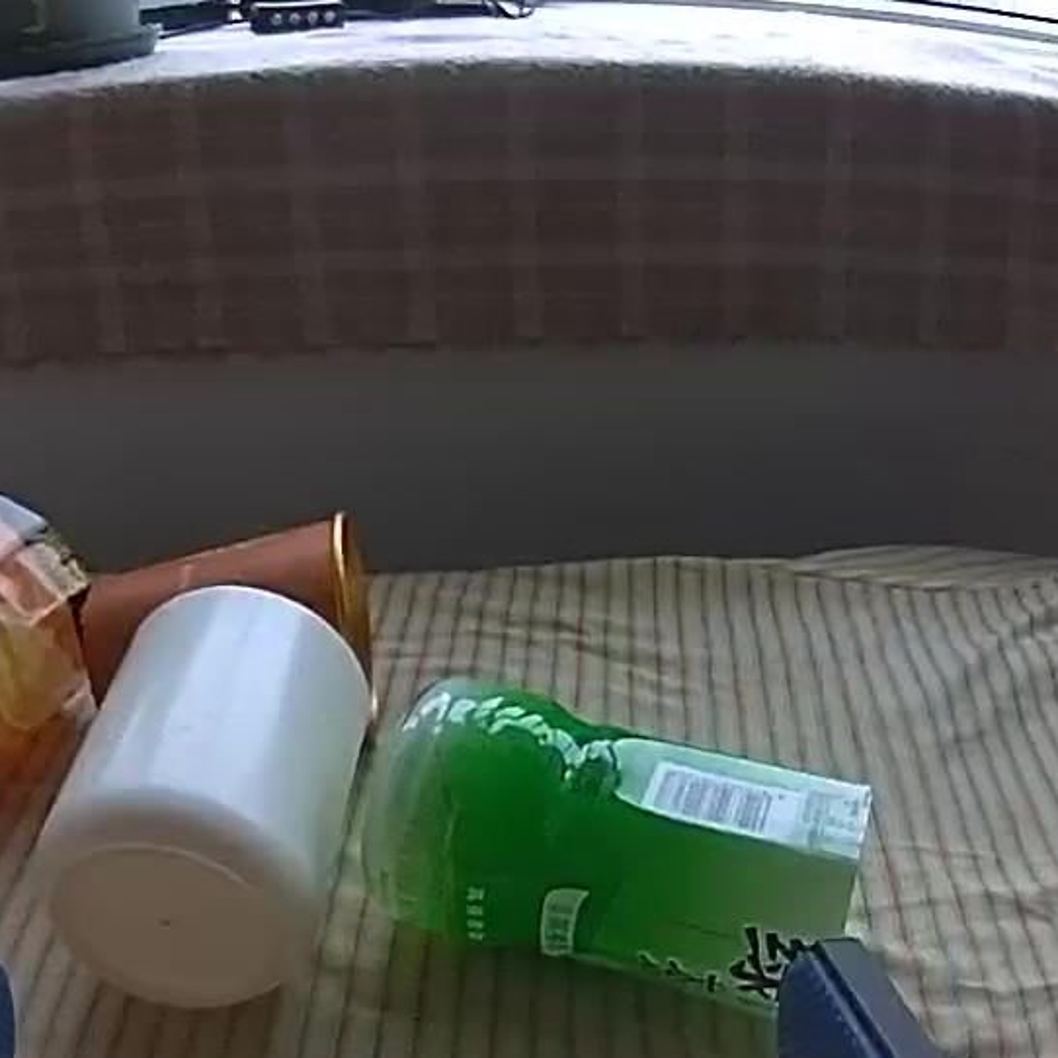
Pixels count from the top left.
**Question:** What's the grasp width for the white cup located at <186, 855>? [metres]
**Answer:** 0.068 m

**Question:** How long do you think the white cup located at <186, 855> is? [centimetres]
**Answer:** 11.1 cm

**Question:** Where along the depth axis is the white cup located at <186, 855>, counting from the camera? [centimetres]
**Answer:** 26.0 cm

